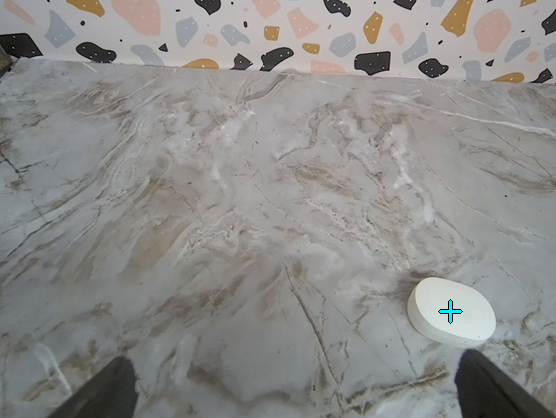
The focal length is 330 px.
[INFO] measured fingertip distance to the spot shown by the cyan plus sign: 0.188 metres
